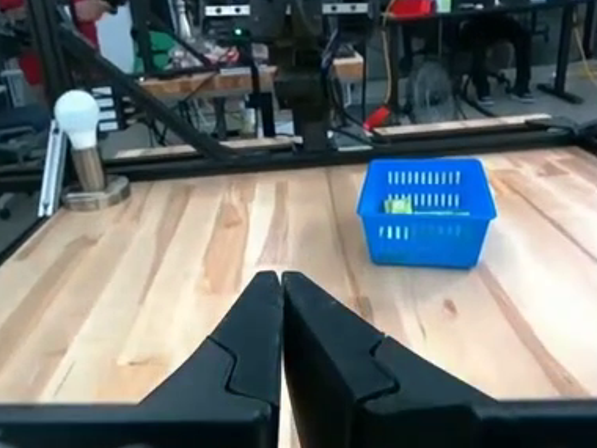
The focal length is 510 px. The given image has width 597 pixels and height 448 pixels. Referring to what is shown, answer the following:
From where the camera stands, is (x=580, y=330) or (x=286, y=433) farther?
(x=580, y=330)

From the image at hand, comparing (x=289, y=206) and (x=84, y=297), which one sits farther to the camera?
(x=289, y=206)

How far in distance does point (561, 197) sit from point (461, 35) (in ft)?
12.11

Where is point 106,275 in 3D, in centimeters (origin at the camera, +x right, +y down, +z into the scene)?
(-19.3, 5.2, 49.8)

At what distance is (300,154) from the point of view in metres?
0.75

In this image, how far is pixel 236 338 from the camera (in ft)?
0.25

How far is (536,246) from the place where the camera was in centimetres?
49.9

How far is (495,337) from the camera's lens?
0.38 metres

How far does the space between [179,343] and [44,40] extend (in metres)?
0.49

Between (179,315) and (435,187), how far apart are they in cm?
31.2

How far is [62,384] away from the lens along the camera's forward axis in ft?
1.17

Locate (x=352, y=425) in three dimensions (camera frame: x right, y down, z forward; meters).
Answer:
(0.007, 0.026, 0.068)

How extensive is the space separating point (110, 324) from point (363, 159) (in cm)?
44.9

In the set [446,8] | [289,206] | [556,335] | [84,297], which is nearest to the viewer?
[556,335]

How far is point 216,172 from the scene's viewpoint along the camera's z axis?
753 mm

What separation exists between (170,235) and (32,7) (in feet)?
1.19

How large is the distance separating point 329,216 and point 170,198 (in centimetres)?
22.5

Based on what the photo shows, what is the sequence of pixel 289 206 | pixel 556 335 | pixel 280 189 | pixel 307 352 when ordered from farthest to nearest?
pixel 280 189 → pixel 289 206 → pixel 556 335 → pixel 307 352

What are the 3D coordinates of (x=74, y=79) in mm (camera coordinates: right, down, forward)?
(-319, -206, 696)

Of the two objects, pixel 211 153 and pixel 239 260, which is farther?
pixel 211 153

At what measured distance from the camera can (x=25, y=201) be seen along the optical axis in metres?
0.72

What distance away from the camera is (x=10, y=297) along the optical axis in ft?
1.54

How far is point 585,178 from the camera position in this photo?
2.104ft
